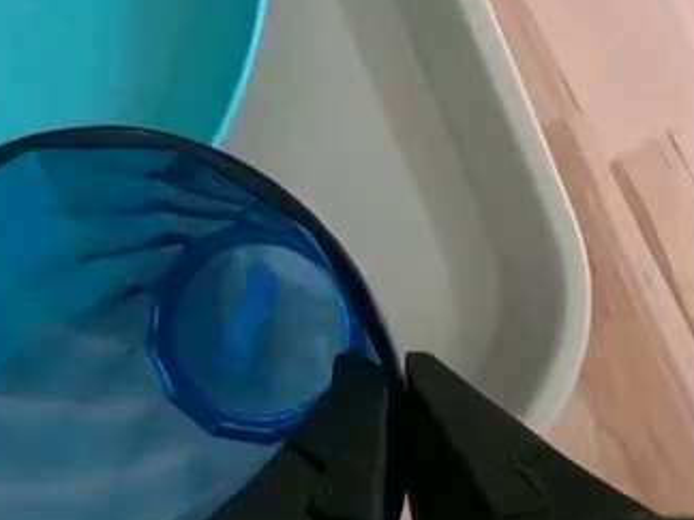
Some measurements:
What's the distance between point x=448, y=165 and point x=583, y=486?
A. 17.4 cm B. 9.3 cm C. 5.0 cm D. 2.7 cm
A. 17.4 cm

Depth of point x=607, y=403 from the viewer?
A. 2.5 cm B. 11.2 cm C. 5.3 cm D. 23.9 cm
D. 23.9 cm

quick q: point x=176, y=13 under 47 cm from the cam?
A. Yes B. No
A. Yes

